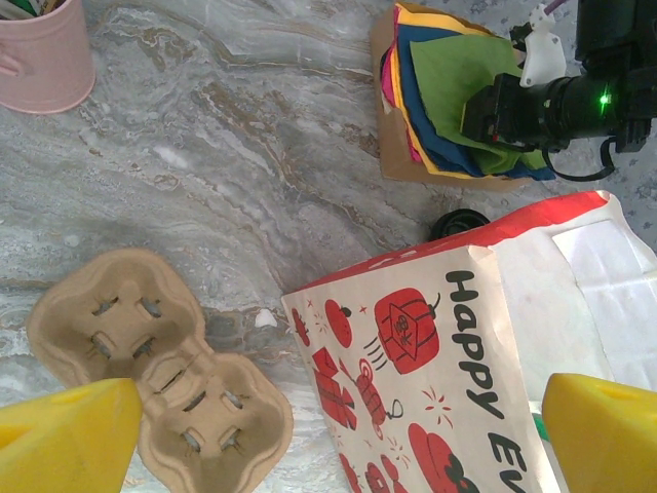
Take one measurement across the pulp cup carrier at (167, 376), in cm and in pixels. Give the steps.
Actual size ≈ 21.1 cm
Edge pixels: (68, 277), (265, 474)
Size in the image = √((265 − 68)² + (474 − 277)²) = 279 px
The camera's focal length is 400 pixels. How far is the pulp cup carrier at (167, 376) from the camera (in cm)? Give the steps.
Distance = focal length × actual size / size in the image = 400 × 21.1 / 279 = 30.3 cm
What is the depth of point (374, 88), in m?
0.508
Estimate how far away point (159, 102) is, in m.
0.391
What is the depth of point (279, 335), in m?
0.393
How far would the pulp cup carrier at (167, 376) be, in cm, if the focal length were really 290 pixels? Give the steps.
Distance = focal length × actual size / size in the image = 290 × 21.1 / 279 = 21.9 cm
